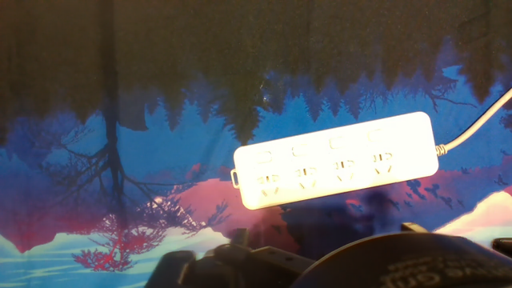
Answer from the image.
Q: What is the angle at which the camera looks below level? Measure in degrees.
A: 88 degrees
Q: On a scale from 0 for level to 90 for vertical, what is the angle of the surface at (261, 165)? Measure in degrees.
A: 5 degrees
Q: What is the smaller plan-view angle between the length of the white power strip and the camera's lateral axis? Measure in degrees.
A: 11 degrees
